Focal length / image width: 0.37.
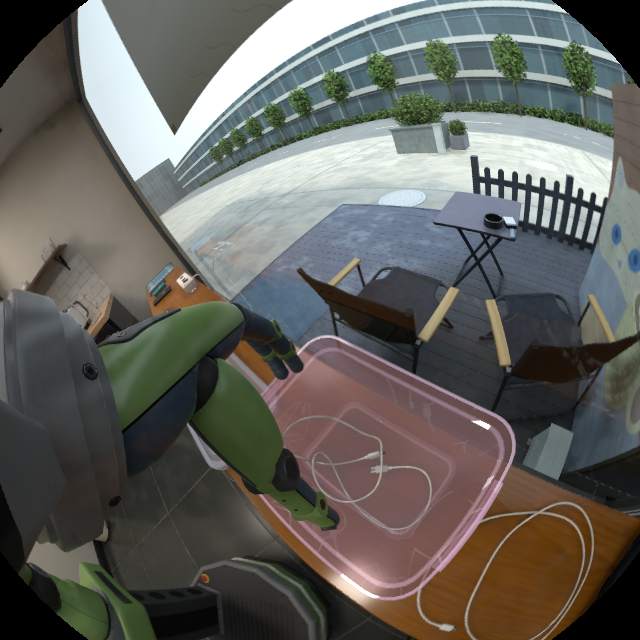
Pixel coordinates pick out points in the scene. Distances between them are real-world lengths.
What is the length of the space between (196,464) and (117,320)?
1084mm

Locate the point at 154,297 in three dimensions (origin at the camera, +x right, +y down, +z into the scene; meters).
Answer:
(-0.999, -0.136, 1.193)

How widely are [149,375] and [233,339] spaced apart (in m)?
0.051

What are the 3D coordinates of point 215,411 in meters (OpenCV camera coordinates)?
(-0.034, 0.030, 0.069)

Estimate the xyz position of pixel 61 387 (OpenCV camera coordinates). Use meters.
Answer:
(-0.044, 0.012, 0.022)

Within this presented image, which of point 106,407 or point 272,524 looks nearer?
point 106,407

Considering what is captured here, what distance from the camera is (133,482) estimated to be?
120.4 cm

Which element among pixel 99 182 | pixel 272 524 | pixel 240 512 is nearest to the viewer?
pixel 272 524

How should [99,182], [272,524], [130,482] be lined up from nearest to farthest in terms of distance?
[272,524] < [99,182] < [130,482]

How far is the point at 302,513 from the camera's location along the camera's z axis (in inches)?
3.78

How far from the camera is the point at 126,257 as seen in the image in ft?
4.754

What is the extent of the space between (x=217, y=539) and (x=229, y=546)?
0.092m

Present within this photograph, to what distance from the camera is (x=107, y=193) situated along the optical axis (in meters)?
1.136

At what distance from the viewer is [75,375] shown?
28 mm

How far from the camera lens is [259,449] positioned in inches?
3.05

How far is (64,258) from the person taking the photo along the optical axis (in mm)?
1032

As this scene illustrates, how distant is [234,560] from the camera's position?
574 mm

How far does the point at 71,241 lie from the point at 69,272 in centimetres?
24.5

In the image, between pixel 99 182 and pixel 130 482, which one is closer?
pixel 99 182

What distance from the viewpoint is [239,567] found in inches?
20.83

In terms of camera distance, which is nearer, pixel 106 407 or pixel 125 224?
pixel 106 407

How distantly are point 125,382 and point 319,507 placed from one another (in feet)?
0.375

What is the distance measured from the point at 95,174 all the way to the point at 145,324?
2222 mm
